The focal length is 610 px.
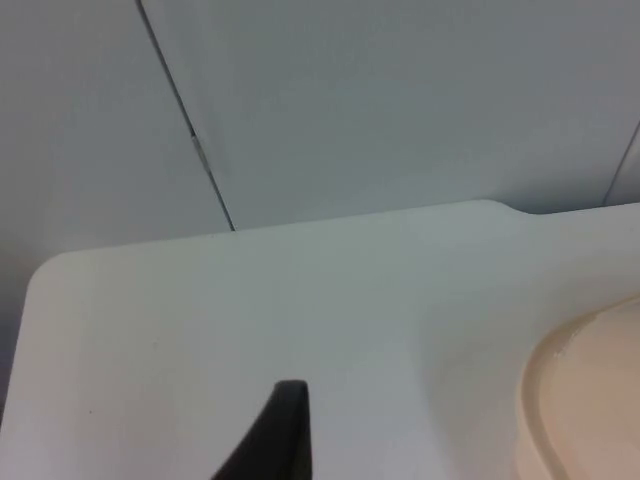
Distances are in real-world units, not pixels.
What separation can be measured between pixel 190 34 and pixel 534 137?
12.57 inches

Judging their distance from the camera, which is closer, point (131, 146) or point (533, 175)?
point (131, 146)

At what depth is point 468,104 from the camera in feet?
1.713

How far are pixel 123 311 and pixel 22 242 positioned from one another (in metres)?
0.132

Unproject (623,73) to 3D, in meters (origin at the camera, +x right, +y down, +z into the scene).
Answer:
(0.246, -0.146, 0.509)

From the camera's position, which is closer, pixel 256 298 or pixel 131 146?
pixel 131 146

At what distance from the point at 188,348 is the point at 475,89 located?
1.135ft

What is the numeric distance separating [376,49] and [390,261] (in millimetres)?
221

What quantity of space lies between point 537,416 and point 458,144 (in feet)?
0.887

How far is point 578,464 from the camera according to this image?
0.359m

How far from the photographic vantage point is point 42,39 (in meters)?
0.431

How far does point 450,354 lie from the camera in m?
0.551

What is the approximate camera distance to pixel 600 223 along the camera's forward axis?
0.612 m

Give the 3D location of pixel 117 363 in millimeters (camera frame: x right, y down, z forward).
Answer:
(-194, 106, 579)

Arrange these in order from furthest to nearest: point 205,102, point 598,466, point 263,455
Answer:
point 205,102 > point 598,466 > point 263,455

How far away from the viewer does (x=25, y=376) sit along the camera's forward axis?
58.1 cm

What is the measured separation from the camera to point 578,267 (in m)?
0.587

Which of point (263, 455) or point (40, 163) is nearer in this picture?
point (263, 455)

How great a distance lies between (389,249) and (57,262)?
34.9 centimetres

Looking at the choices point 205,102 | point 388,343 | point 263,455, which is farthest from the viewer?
point 388,343

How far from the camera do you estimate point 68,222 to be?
2.012 feet

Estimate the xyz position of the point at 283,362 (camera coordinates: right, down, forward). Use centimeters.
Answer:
(-3.7, 10.2, 56.3)

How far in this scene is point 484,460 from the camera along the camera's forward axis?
49.9 cm
